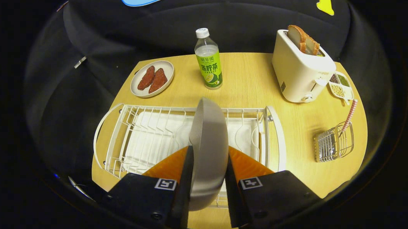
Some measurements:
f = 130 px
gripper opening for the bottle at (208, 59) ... 0.06 metres
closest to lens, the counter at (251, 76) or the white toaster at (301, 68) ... The white toaster
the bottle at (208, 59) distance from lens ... 0.30 metres
